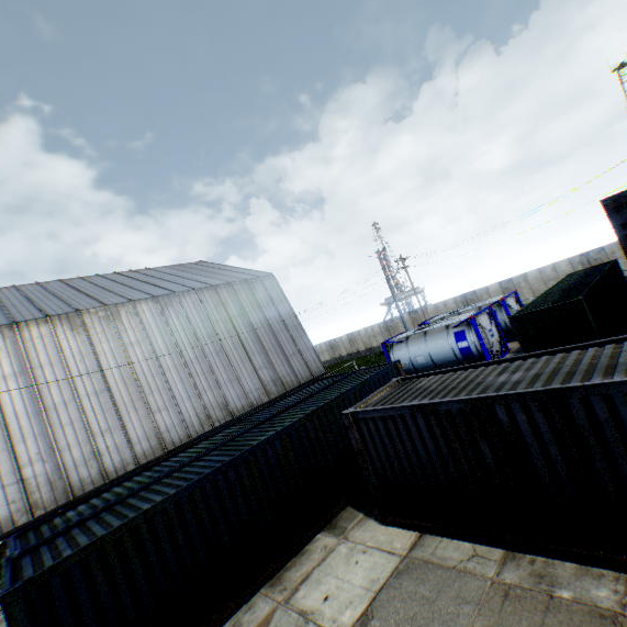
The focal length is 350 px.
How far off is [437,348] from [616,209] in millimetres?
11974

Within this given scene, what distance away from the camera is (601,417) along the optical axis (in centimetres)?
522

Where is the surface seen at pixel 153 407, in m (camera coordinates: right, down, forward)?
(-9.20, 5.43, 20.90)

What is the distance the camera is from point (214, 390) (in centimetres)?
2326

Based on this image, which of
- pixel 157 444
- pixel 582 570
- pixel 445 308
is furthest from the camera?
pixel 445 308

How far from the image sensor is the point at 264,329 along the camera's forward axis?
2757cm

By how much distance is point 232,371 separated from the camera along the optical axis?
80.4ft

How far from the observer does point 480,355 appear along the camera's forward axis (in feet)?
64.5

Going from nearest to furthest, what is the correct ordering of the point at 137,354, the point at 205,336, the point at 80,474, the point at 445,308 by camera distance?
1. the point at 80,474
2. the point at 137,354
3. the point at 205,336
4. the point at 445,308

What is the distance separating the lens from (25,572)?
719 cm

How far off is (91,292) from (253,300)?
1138 centimetres

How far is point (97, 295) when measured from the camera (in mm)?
24892

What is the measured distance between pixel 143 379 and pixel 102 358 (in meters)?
2.48

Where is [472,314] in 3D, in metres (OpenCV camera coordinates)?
(9.45, 0.07, 20.44)

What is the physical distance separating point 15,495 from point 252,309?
649 inches

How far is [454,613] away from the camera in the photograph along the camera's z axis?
6011 mm

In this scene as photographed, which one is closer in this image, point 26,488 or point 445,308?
point 26,488

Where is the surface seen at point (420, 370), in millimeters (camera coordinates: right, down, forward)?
(7019, 3746, 22943)

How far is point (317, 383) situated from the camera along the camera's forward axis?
1728 centimetres

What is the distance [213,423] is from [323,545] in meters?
14.4

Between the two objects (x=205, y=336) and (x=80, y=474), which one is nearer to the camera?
(x=80, y=474)

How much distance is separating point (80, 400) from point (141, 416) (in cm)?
308

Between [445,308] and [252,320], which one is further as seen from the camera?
[445,308]
